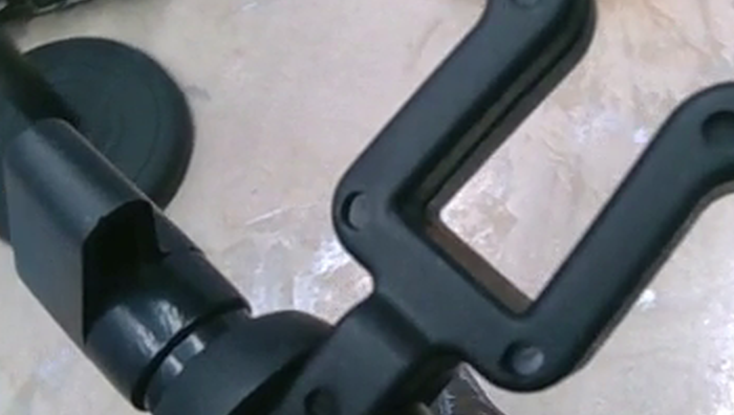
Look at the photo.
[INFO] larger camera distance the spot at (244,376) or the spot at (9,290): the spot at (9,290)
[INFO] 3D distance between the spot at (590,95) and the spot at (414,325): 0.349 m
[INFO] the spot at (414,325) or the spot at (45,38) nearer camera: the spot at (414,325)
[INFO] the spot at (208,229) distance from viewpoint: 0.413 m
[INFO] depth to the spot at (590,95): 0.420 m
